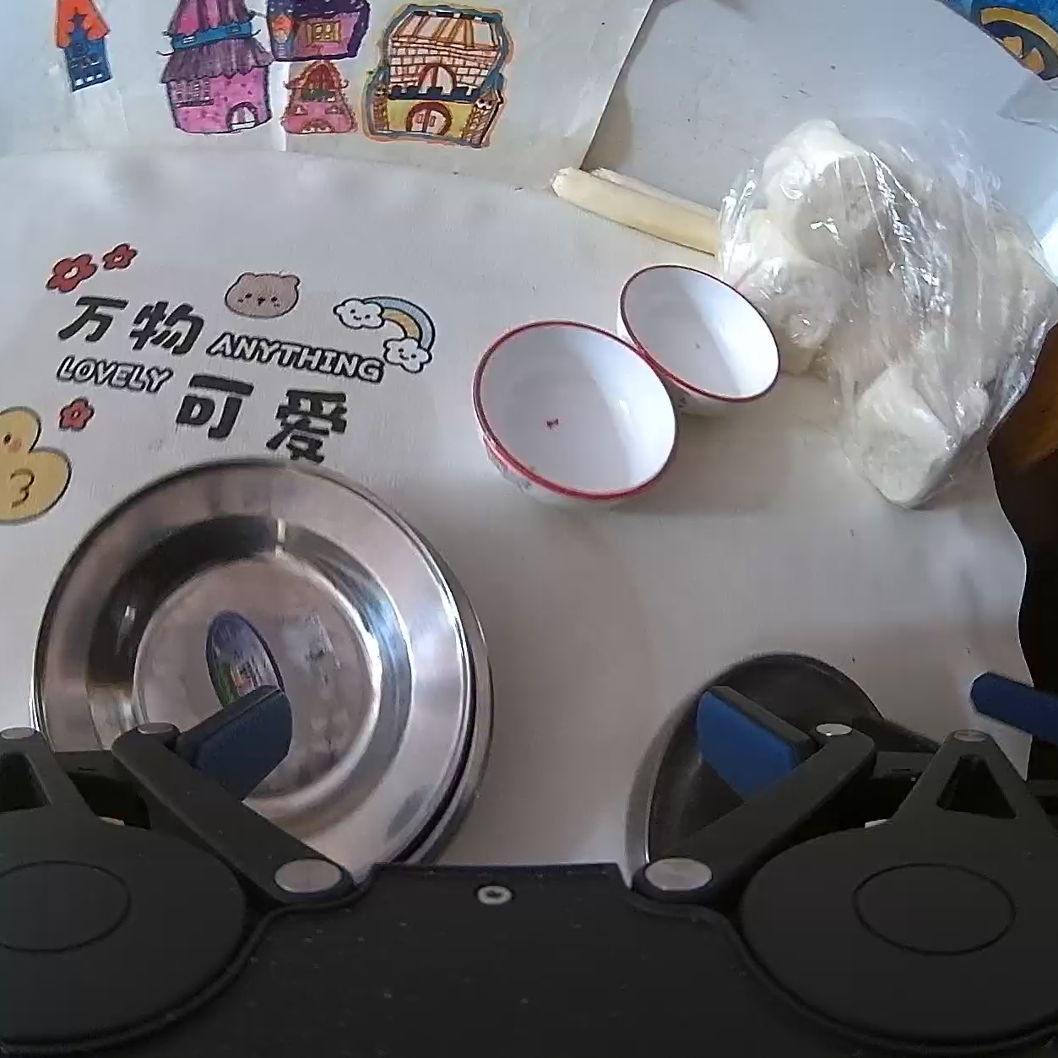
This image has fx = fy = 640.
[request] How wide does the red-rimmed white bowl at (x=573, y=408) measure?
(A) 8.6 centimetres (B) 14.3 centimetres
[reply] A
